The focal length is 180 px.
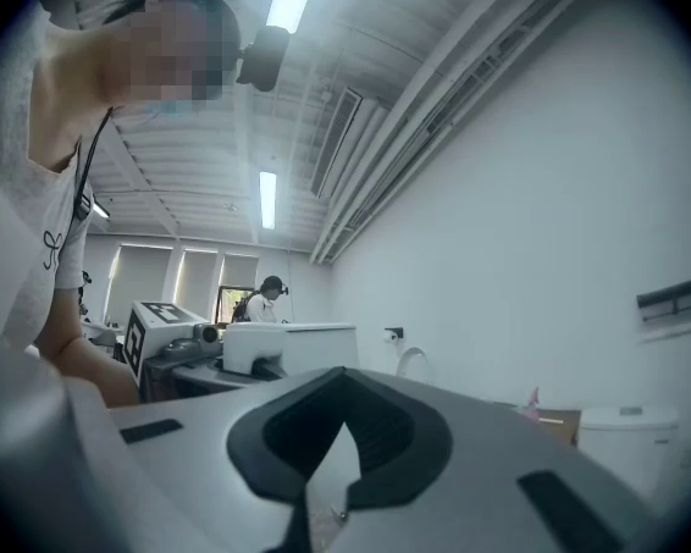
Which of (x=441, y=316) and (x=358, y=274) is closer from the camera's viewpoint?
(x=441, y=316)

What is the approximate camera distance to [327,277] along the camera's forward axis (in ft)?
12.164

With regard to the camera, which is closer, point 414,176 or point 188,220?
point 414,176

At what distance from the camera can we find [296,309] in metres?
3.362

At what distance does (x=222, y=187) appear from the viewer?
2.027 m

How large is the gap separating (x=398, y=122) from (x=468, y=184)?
28.76 inches

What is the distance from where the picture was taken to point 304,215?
8.941ft

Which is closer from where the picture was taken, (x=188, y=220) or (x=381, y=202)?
(x=381, y=202)

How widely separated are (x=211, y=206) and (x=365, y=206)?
2262 millimetres

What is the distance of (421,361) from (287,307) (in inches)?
110.61

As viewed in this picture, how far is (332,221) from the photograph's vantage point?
7.767 ft

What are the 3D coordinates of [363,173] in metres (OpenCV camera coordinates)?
(0.156, -0.956, 1.587)

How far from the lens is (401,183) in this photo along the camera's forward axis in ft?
5.287

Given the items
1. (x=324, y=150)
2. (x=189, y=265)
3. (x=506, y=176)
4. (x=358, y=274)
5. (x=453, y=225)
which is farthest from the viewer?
(x=189, y=265)

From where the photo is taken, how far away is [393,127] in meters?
1.185

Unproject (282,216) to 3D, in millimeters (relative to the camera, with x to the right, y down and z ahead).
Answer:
(-978, -927, 2735)

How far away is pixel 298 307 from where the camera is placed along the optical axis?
3.388 meters

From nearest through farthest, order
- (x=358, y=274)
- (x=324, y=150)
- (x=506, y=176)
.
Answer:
(x=506, y=176), (x=324, y=150), (x=358, y=274)

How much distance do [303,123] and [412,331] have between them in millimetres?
2062

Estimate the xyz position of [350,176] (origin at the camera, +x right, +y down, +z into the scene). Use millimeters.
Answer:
(47, -1006, 1723)

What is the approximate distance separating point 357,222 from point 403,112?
1.599m

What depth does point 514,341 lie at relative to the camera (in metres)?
0.664

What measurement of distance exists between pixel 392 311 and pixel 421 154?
1.479m
